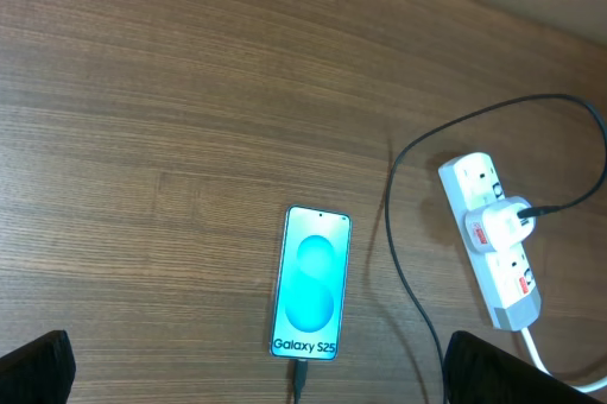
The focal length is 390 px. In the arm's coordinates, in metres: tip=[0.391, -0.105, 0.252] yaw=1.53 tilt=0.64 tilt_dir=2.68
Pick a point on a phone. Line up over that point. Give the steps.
Phone: at (311, 286)
Going straight down, the gripper lands at: (175, 284)
Gap right in the picture ~ 0.130 m
Gap up in the picture ~ -0.004 m
Picture right, in the arm's axes = (cos(yaw), sin(yaw)) = (cos(1.53), sin(1.53)) = (0.041, 0.999)
Picture up, in the arm's axes = (-sin(yaw), cos(yaw)) = (-0.999, 0.041)
Move = gap right * picture right + gap up * picture up = 0.130 * (0.041, 0.999) + (-0.004) * (-0.999, 0.041) = (0.009, 0.130) m
Goal = tip + move = (0.391, -0.105) + (0.009, 0.130) = (0.400, 0.025) m
Length of the move = sqrt(0.009**2 + 0.130**2) = 0.130 m
Lined up to begin with (within 0.02 m)? 0.130 >= 0.02, so no
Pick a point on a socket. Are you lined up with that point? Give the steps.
Socket: at (472, 184)
Going straight down, the gripper lands at: (175, 284)
Gap right in the picture ~ 0.319 m
Gap up in the picture ~ 0.109 m
Picture right, in the arm's axes = (cos(yaw), sin(yaw)) = (cos(1.53), sin(1.53)) = (0.041, 0.999)
Picture up, in the arm's axes = (-sin(yaw), cos(yaw)) = (-0.999, 0.041)
Move = gap right * picture right + gap up * picture up = 0.319 * (0.041, 0.999) + 0.109 * (-0.999, 0.041) = (-0.096, 0.323) m
Goal = tip + move = (0.391, -0.105) + (-0.096, 0.323) = (0.295, 0.218) m
Length of the move = sqrt((-0.096)**2 + 0.323**2) = 0.337 m
Lined up (within 0.02 m)? 0.337 >= 0.02, so no
